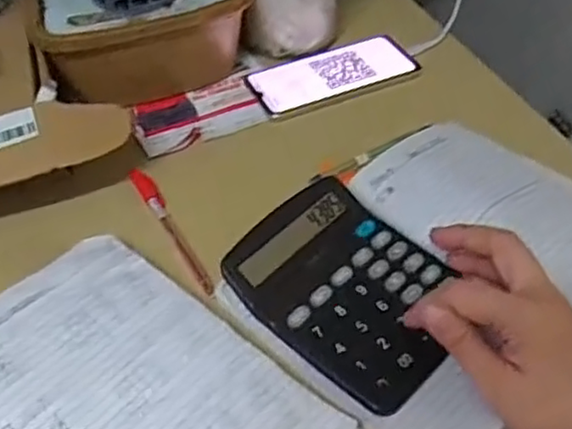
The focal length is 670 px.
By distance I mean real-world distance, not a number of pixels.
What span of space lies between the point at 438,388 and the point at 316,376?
0.240 feet

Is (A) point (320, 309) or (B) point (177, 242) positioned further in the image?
(B) point (177, 242)

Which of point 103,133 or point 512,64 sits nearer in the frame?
point 103,133

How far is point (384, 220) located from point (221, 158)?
0.162m

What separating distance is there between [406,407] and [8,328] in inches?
10.09

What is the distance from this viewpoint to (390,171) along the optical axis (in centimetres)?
51.0

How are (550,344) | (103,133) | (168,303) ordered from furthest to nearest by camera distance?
(103,133) → (168,303) → (550,344)

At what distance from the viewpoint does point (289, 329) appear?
0.414 m

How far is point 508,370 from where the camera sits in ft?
1.160

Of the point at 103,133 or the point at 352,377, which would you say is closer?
the point at 352,377

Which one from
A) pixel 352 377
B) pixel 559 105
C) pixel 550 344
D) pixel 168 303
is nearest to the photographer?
pixel 550 344

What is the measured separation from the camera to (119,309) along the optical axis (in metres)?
0.444

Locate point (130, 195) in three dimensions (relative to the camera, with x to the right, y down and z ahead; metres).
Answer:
(-0.125, -0.015, 0.541)

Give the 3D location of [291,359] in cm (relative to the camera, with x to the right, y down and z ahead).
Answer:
(0.4, 9.0, 41.5)

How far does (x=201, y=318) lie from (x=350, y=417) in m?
0.117

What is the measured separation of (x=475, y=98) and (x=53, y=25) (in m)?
0.374

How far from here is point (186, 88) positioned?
636 millimetres

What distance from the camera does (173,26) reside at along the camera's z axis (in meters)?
0.575

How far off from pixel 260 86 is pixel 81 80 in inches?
6.26

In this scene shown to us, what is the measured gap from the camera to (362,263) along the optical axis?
1.468 feet

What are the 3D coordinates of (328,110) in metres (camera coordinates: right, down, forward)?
(0.039, -0.095, 0.608)

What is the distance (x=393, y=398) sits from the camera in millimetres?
393

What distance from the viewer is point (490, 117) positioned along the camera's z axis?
58.7 cm
